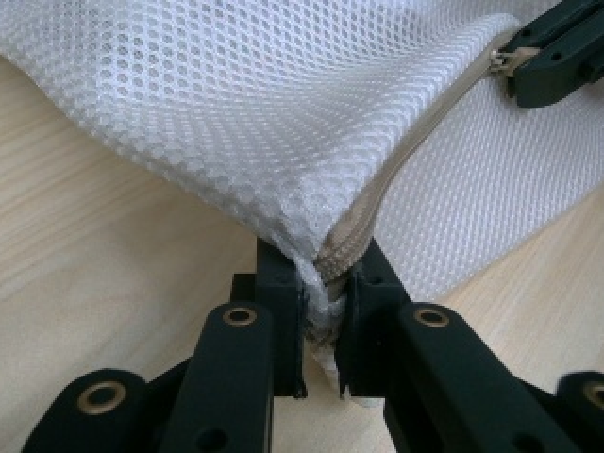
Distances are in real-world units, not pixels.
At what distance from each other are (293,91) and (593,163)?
16.7cm

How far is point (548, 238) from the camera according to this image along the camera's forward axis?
184 millimetres

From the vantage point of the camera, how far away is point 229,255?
0.145 m

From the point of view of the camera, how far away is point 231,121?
0.358ft

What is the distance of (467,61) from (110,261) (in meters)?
0.135

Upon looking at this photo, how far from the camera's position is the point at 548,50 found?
145 millimetres

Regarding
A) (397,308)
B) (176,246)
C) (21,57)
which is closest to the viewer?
(397,308)

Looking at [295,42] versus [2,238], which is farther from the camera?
[295,42]

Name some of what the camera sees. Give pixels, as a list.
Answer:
- beige zipper (412, 142)

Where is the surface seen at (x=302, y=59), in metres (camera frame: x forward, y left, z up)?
(0.150, 0.000, 0.061)

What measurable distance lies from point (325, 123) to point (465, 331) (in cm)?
5.7

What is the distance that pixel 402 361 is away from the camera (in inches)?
2.62

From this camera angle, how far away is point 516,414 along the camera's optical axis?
0.165 feet

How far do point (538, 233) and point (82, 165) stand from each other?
7.49 inches

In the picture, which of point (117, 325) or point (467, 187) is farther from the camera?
point (467, 187)

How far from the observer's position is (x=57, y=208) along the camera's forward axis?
13.8 cm

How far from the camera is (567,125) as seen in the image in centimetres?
21.1

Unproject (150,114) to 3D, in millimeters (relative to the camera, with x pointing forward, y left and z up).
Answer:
(105, 40, 30)
